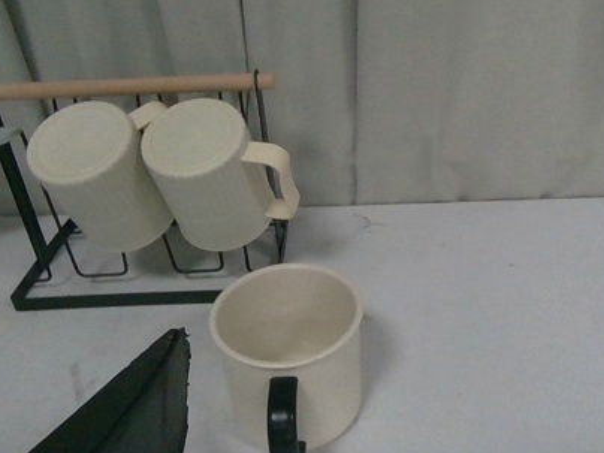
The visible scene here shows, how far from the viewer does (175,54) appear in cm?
52.4

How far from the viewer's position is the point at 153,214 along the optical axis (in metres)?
0.479

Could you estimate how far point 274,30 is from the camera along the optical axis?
503 mm

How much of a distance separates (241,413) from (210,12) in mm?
319

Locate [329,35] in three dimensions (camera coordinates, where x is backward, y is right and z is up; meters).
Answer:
(-0.506, 0.024, 0.165)

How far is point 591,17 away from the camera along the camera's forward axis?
0.479 meters

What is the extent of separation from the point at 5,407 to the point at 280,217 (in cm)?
23.7

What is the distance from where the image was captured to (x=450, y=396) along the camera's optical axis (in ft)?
1.359

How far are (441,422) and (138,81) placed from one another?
34.8 cm

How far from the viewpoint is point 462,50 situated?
505mm

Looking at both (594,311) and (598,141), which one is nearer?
(594,311)

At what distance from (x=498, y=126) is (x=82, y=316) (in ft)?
1.350

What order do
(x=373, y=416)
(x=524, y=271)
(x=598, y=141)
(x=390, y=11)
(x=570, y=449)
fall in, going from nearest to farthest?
(x=570, y=449)
(x=373, y=416)
(x=390, y=11)
(x=524, y=271)
(x=598, y=141)

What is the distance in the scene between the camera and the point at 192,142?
1.400 feet

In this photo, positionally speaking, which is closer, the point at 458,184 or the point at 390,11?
the point at 390,11

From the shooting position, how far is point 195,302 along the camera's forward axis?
524mm

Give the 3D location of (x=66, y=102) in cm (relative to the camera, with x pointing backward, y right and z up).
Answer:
(-52.8, -20.1, 10.7)

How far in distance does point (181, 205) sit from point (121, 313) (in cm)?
13.4

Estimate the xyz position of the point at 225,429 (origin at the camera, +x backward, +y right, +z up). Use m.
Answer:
(-0.413, -0.051, -0.137)

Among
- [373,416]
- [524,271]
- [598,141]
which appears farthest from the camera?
[598,141]

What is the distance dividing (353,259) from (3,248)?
0.349m

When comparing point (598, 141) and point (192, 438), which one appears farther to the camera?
point (598, 141)

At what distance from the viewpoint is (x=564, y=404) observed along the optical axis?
39.9 cm
